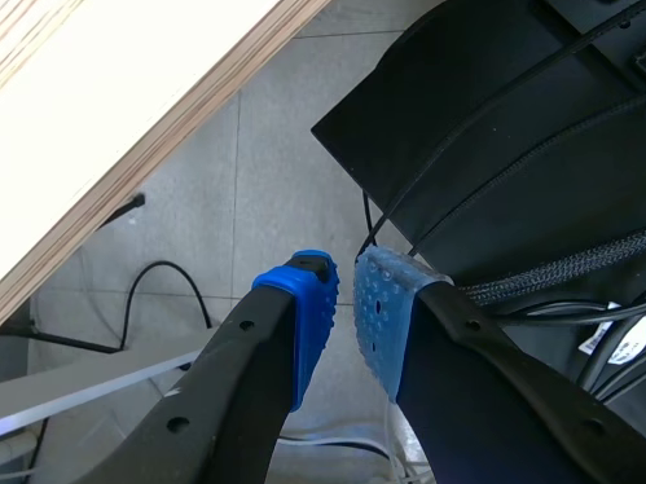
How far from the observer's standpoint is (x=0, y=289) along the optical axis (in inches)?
5.15

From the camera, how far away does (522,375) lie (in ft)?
0.24

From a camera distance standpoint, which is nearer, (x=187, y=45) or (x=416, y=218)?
(x=187, y=45)

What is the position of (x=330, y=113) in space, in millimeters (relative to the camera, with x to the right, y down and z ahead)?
(5, -90, 358)

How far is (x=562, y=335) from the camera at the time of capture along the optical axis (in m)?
0.31

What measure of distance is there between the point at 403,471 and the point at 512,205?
2.036 ft

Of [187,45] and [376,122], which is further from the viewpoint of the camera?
[376,122]

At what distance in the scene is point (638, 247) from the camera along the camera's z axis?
28.4 centimetres

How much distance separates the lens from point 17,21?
0.13 meters

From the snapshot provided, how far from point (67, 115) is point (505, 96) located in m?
0.27

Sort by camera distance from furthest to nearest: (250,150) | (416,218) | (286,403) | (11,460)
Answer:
(11,460) → (250,150) → (416,218) → (286,403)

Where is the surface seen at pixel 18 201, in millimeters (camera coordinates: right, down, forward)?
(-79, -11, 128)

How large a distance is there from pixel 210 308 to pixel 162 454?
0.84 metres

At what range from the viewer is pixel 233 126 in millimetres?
873

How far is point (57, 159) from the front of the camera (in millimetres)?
126

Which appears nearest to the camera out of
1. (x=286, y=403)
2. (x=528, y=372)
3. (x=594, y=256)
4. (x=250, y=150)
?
(x=528, y=372)

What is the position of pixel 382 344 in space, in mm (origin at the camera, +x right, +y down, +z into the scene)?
(13, 23, 112)

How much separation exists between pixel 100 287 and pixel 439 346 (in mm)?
940

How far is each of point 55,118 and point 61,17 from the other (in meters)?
0.03

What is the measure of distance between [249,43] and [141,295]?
2.825 ft

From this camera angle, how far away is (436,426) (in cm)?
9.3

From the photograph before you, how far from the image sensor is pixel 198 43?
0.12m

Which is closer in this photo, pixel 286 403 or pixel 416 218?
pixel 286 403
